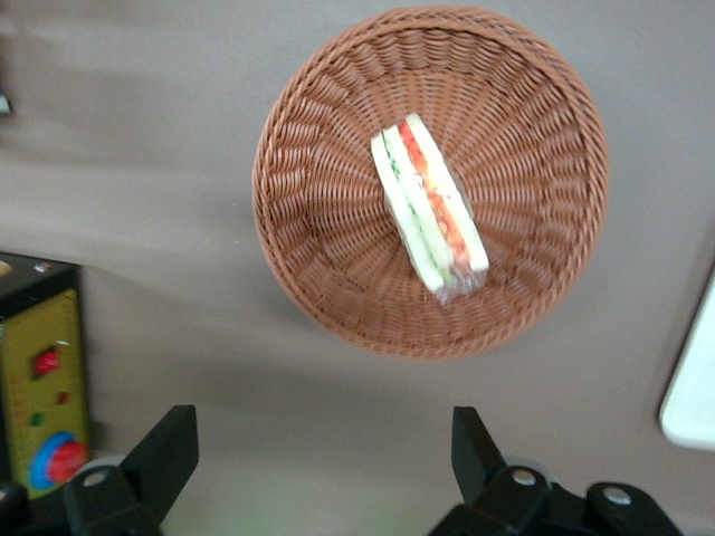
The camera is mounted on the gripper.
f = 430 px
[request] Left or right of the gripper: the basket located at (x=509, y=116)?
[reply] right
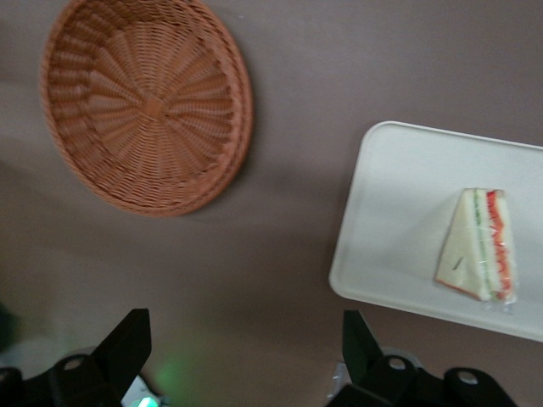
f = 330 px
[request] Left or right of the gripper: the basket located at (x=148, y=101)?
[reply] left
